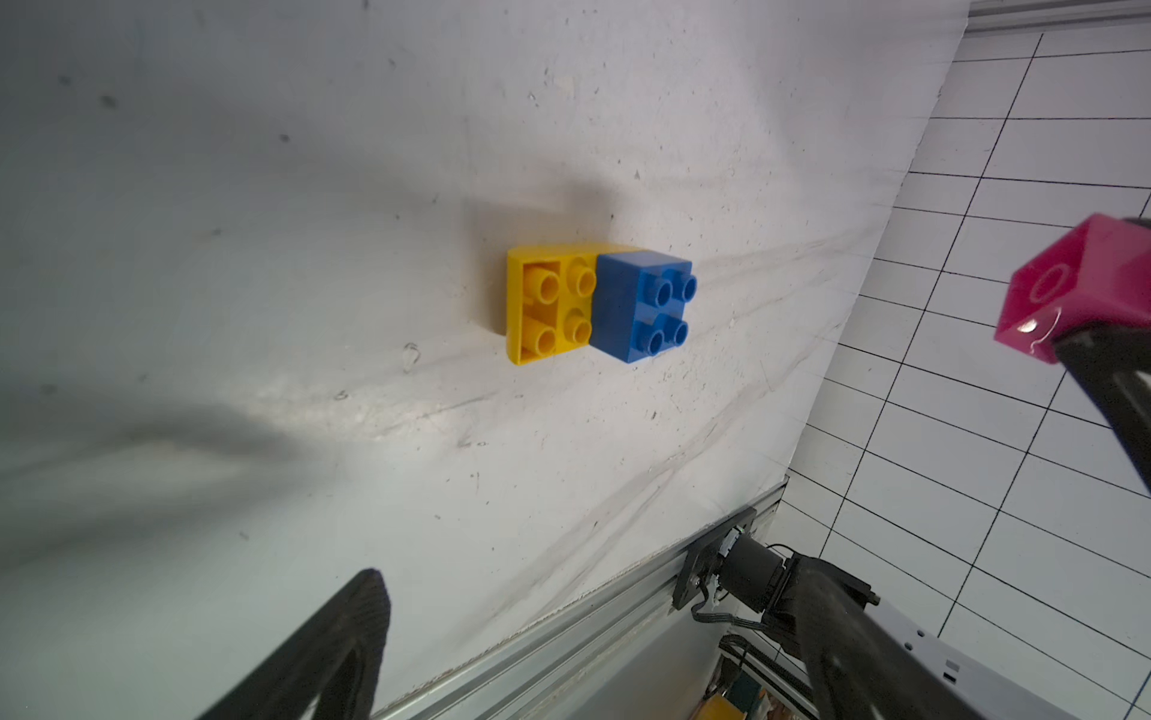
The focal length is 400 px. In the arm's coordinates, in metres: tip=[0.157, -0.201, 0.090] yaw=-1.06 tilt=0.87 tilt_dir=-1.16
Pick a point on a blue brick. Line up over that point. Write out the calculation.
Blue brick: pixel (642, 305)
Going straight down, the gripper lands at: (432, 445)
Gap right in the picture ≈ 0.062 m
Gap up in the picture ≈ 0.037 m
Picture right, in the arm's axes = (cos(yaw), sin(yaw)) = (cos(-1.06), sin(-1.06)) = (0.489, -0.872)
Picture up, in the arm's axes = (-sin(yaw), cos(yaw)) = (0.872, 0.489)
Move = gap right × picture right + gap up × picture up = 0.062 × (0.489, -0.872) + 0.037 × (0.872, 0.489) = (0.063, -0.036) m
New position = tip + move = (0.157, -0.201) + (0.063, -0.036) = (0.220, -0.237) m
Distance to move = √(0.063² + (-0.036)²) = 0.073 m
Lined up already (within 0.02 m)? 0.073 ≥ 0.02, so no
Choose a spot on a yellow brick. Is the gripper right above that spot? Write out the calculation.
Yellow brick: pixel (547, 312)
Going straight down, the gripper lands at: (432, 445)
Gap right in the picture ≈ 0.037 m
Gap up in the picture ≈ 0.038 m
Picture right, in the arm's axes = (cos(yaw), sin(yaw)) = (cos(-1.06), sin(-1.06)) = (0.489, -0.872)
Picture up, in the arm's axes = (-sin(yaw), cos(yaw)) = (0.872, 0.489)
Move = gap right × picture right + gap up × picture up = 0.037 × (0.489, -0.872) + 0.038 × (0.872, 0.489) = (0.051, -0.014) m
New position = tip + move = (0.157, -0.201) + (0.051, -0.014) = (0.208, -0.215) m
Distance to move = √(0.051² + (-0.014)²) = 0.053 m
Lined up (within 0.02 m)? 0.053 ≥ 0.02, so no
